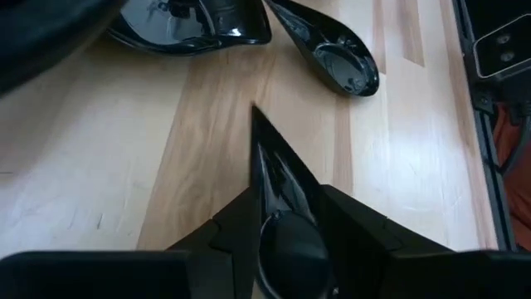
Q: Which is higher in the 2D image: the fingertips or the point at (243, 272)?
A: the fingertips
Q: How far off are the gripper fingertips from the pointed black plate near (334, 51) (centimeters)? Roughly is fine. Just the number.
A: 10
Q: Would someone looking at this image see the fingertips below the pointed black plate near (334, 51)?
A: yes
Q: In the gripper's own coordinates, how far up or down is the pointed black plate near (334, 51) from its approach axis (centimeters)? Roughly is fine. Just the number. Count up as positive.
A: 6
